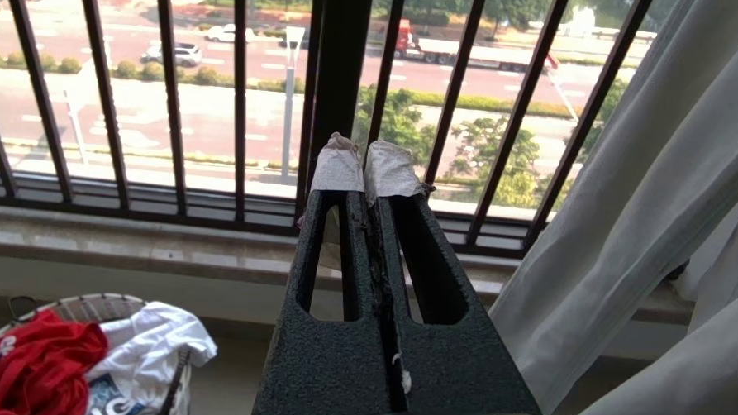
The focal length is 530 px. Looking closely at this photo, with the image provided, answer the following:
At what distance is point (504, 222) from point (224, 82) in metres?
0.591

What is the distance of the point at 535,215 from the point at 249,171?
56.5 centimetres

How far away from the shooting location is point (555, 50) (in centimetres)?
86.7

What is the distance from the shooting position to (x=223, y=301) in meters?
1.048

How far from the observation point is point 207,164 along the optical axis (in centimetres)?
101.4

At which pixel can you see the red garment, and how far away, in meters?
[34,382], 0.662 meters

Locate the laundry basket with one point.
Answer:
[65,309]

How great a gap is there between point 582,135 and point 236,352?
756 mm

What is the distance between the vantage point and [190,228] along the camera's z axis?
105.1 cm

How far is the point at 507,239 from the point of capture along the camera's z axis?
1048 mm

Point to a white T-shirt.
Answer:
(149, 345)

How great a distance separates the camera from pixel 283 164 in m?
1.003

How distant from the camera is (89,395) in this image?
2.219ft

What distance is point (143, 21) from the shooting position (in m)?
0.843

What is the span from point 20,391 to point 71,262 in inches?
15.38

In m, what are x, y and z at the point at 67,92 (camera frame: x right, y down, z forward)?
(-0.563, -0.213, 0.934)

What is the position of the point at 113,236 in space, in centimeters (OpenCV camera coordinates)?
(-51.0, 5.7, 102.2)
